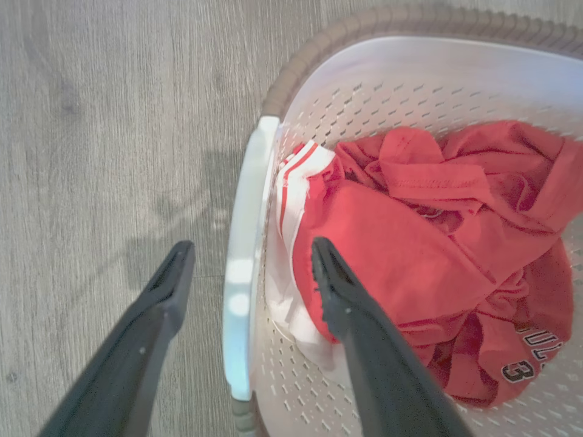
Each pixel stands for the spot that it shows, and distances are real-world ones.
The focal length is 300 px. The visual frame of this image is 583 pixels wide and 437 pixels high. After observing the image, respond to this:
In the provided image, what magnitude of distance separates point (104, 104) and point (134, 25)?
8.4 cm

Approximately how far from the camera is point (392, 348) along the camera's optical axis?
6.5 centimetres

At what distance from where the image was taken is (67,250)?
25.1 centimetres

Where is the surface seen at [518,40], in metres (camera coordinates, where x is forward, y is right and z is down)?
(0.157, 0.118, -0.092)

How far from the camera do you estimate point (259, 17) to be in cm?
28.2

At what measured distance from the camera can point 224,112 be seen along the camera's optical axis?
0.901 feet

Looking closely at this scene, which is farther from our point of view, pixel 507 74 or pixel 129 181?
pixel 129 181

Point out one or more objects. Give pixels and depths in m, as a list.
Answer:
- white side handle [243,267]: 0.114 m

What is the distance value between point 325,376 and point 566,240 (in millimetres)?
229

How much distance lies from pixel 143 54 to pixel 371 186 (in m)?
0.243

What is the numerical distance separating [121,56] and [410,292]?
1.077 ft

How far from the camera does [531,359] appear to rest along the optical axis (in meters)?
0.249

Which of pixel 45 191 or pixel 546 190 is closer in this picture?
pixel 546 190

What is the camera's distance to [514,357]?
9.42 inches

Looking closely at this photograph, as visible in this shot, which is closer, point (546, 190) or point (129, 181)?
point (546, 190)

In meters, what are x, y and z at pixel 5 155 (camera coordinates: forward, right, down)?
(0.244, -0.266, -0.059)

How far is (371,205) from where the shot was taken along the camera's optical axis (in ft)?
0.762

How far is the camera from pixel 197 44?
0.894 ft
